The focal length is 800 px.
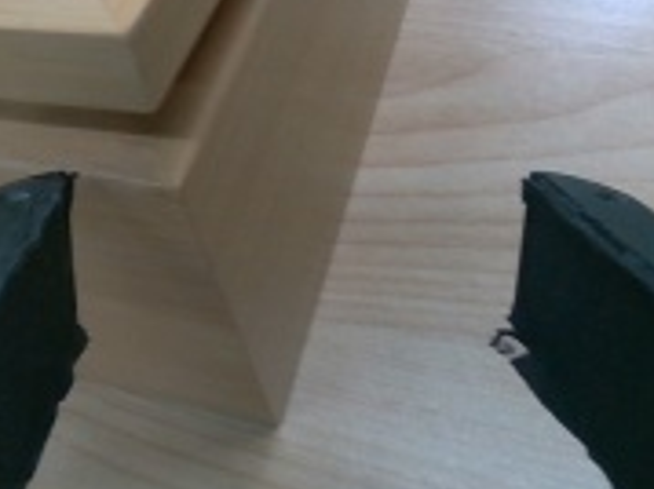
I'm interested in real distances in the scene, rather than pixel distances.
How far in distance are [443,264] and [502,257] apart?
0.040 feet

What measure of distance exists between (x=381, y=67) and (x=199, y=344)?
0.098 metres

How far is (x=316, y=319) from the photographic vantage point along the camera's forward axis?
171 millimetres

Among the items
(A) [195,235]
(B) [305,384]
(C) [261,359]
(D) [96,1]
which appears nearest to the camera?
(D) [96,1]

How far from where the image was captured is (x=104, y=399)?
165 mm

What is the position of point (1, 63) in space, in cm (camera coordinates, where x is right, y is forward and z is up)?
(-3.5, 8.2, 2.0)

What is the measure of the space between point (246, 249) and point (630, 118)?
0.110 m

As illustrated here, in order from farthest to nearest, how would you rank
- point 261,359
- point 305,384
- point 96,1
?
point 305,384 > point 261,359 > point 96,1

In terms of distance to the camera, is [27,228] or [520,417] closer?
[27,228]

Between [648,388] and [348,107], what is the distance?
0.109 m

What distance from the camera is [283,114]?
127mm

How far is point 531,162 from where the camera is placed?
0.188 m

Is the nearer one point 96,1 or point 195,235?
point 96,1

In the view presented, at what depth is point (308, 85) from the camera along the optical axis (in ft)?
0.456

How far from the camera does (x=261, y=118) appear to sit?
106 millimetres

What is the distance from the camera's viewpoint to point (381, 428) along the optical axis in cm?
15.6

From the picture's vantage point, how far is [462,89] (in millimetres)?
204

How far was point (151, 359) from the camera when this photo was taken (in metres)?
0.148

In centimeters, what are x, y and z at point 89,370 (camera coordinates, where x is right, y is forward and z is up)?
(-4.9, 16.2, -2.6)

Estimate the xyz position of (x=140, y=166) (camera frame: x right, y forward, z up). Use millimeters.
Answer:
(-23, 97, 10)

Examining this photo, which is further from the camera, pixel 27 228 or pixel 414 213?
pixel 414 213

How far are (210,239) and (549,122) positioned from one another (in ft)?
0.366
